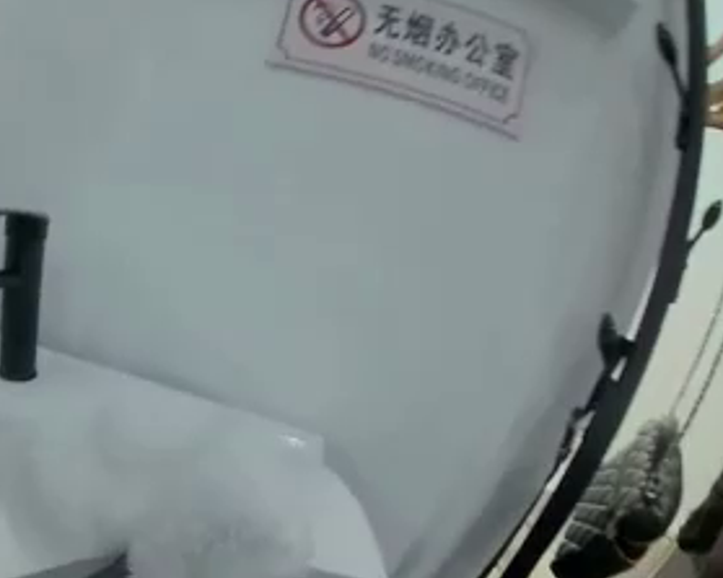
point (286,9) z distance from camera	379 millimeters.
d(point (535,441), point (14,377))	571 millimeters.
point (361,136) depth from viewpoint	404 millimeters.
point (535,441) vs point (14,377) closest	Point (14,377).
